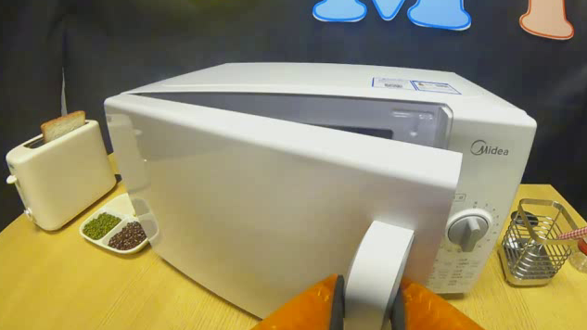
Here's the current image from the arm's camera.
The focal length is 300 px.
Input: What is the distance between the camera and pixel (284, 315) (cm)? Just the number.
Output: 10.6
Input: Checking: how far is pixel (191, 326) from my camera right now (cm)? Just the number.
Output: 27.4
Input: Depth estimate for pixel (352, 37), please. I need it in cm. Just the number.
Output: 59.6
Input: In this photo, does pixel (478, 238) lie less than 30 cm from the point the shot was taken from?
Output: Yes.
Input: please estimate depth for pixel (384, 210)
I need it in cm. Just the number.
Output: 12.5
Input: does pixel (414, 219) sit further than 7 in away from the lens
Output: No.
